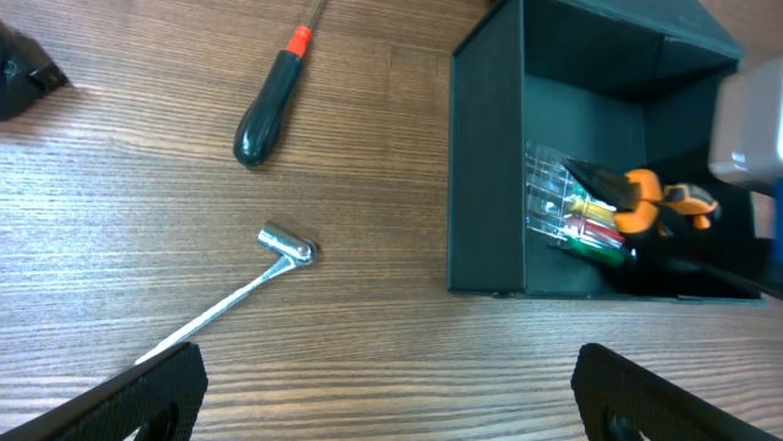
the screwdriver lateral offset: Left 7.6 cm
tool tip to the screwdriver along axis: 15.8 cm
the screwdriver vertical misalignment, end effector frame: Up 2.0 cm
